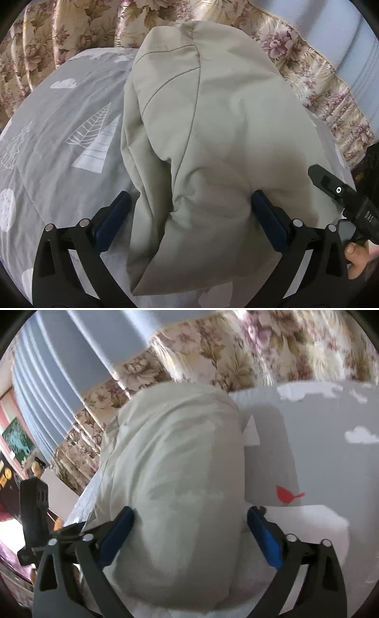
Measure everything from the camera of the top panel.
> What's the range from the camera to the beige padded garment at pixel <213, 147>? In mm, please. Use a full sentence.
The range from the camera to the beige padded garment at pixel <213, 147> is 103 millimeters.
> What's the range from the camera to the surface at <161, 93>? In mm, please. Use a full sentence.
The range from the camera to the surface at <161, 93> is 108 millimeters.
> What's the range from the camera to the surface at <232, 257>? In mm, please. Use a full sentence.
The range from the camera to the surface at <232, 257> is 79 millimeters.
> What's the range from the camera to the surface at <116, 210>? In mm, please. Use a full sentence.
The range from the camera to the surface at <116, 210> is 86 millimeters.
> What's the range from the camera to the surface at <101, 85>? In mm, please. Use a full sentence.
The range from the camera to the surface at <101, 85> is 185 millimeters.
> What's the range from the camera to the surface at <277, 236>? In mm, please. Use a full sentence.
The range from the camera to the surface at <277, 236> is 62 millimeters.
